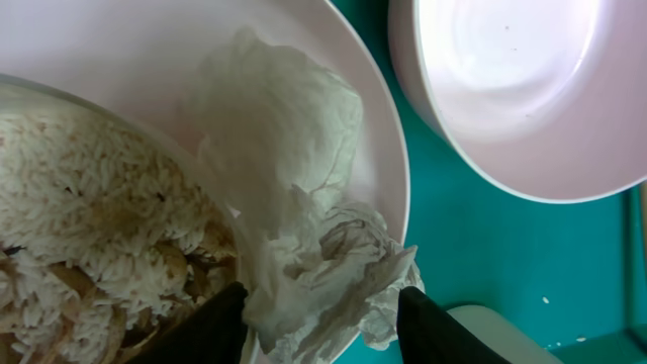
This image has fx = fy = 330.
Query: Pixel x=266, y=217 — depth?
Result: 9.0 centimetres.
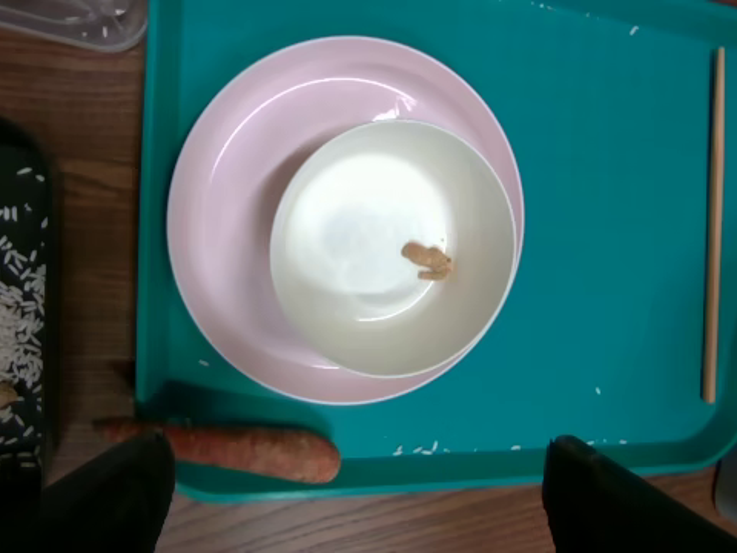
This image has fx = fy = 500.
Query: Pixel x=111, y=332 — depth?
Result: 25.3 centimetres.
